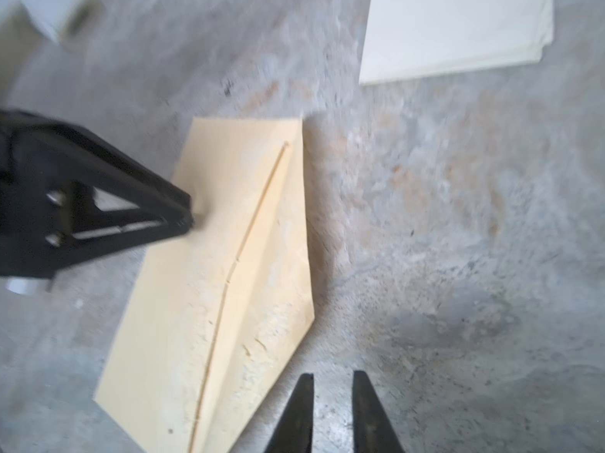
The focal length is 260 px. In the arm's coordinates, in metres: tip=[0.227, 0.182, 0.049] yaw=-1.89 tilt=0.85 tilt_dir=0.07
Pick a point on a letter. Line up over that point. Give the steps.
Letter: pixel (451, 30)
Spot straight below the gripper: (355, 371)
Error right in the image ~ 0.067 m
Error up in the image ~ 0.171 m
Image right, in the arm's axes = (cos(yaw), sin(yaw)) = (cos(-1.89), sin(-1.89)) = (-0.314, -0.949)
Image up, in the arm's axes = (-sin(yaw), cos(yaw)) = (0.949, -0.314)
Move = error right * image right + error up * image up = 0.067 * (-0.314, -0.949) + 0.171 * (0.949, -0.314) = (0.141, -0.117) m
New position = tip + move = (0.227, 0.182) + (0.141, -0.117) = (0.368, 0.065) m
Distance to move = sqrt(0.141**2 + (-0.117)**2) = 0.183 m
Lined up already (within 0.02 m)? 0.183 >= 0.02, so no
